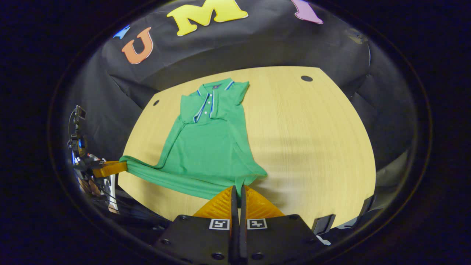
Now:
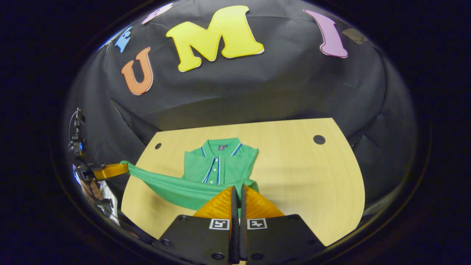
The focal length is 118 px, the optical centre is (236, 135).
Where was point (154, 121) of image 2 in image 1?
[152, 83]
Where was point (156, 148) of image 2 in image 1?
[154, 104]
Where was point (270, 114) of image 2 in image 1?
[259, 61]
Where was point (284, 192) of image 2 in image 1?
[278, 113]
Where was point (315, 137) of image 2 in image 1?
[302, 76]
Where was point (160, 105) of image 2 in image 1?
[159, 65]
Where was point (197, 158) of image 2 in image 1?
[193, 98]
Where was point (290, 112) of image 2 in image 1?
[277, 59]
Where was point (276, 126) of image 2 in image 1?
[265, 71]
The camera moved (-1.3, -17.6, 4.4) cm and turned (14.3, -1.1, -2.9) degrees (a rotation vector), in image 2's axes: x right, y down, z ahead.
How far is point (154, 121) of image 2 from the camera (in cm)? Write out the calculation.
In image 1: (152, 83)
Lens distortion: too large to triangulate
Estimated depth ≈ 62.8 cm
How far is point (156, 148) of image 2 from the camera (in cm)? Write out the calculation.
In image 1: (154, 104)
Lens distortion: too large to triangulate
Estimated depth ≈ 59.0 cm
